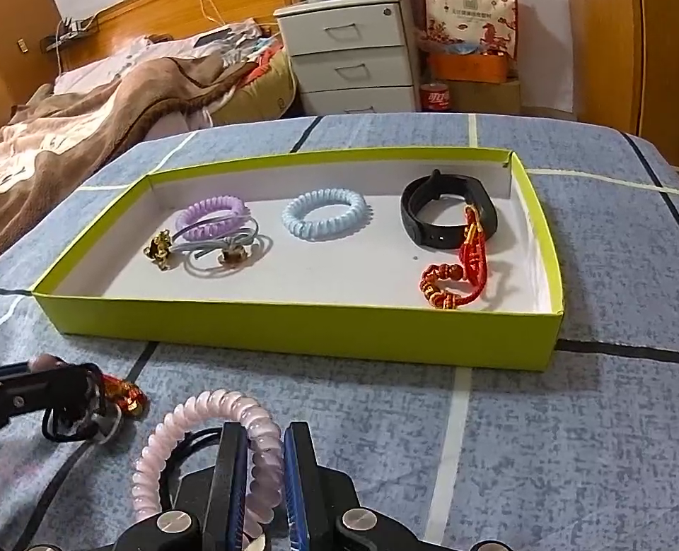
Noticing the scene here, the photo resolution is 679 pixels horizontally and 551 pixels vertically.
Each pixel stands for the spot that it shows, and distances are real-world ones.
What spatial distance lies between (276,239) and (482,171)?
14.1 centimetres

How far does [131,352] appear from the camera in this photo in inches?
8.29

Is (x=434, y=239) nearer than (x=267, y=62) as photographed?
Yes

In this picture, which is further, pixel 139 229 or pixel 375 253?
pixel 139 229

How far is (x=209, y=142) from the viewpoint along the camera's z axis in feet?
1.464

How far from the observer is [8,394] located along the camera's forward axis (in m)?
0.135

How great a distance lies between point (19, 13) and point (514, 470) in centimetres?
271.0

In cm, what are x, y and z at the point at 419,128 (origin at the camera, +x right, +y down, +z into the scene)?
(7.5, -13.3, 37.6)

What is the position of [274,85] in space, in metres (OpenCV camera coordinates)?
(-0.182, -0.600, 1.268)

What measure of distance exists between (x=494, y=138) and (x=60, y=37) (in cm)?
239.3

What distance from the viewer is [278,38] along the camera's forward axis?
1.463 meters

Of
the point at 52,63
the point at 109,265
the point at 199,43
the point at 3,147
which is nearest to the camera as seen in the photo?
the point at 109,265

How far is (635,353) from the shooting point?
0.165 m

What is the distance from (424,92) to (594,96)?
59.3cm

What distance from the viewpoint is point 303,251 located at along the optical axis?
0.253 metres

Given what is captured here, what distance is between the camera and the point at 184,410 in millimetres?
123

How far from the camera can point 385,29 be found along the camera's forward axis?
1.171m
